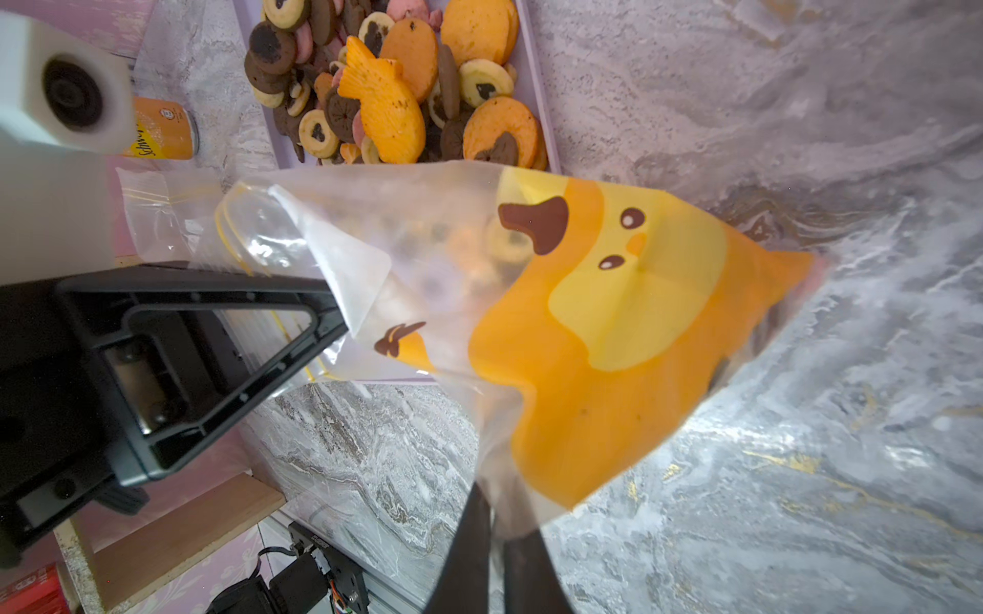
Lining up the fingers on the tray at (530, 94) means moving them 1.8 centimetres to the right and 9.7 centimetres up.
Along where the gripper points, the separation between its tips and the tray is 14.0 centimetres.
